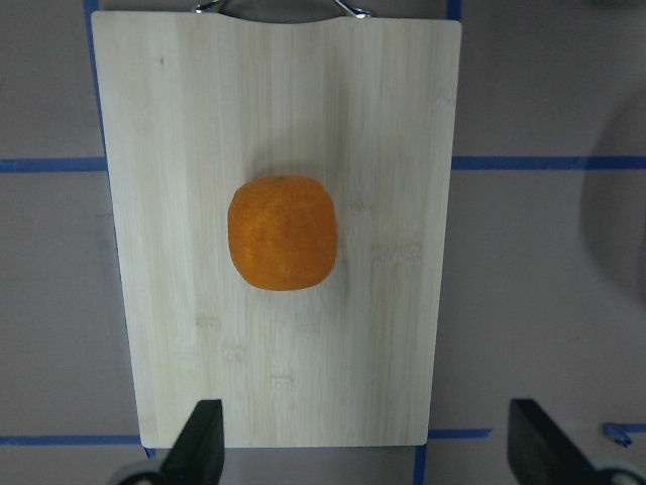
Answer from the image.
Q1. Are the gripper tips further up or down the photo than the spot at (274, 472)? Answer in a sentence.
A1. The gripper tips are further up in the photo.

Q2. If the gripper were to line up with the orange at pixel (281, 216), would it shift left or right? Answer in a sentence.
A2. To bring the tool in line with the orange at pixel (281, 216), nudge it left.

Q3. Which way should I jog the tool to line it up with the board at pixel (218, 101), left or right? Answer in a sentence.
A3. The board at pixel (218, 101) is positioned to the gripper's left.

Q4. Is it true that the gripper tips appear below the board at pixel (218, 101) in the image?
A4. Yes.

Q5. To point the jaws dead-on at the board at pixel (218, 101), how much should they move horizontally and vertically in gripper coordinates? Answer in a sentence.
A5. Aligning the claw with the board at pixel (218, 101) in the end effector's frame takes 8.6 cm left and 13.5 cm up.

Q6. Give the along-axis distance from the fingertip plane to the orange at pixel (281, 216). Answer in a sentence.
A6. Moving straight along its axis, the tool tip reaches the level of the orange at pixel (281, 216) after 11.9 cm.

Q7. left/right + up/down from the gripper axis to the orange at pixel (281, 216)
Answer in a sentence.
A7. In the gripper's own frame, pointing the fingers straight at the orange at pixel (281, 216) calls for a shift of 3.9 cm left and 6.0 cm up.

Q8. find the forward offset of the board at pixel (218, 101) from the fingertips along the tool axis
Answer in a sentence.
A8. In the gripper's forward direction, the gap from the tips to the board at pixel (218, 101) measures 17.2 cm.

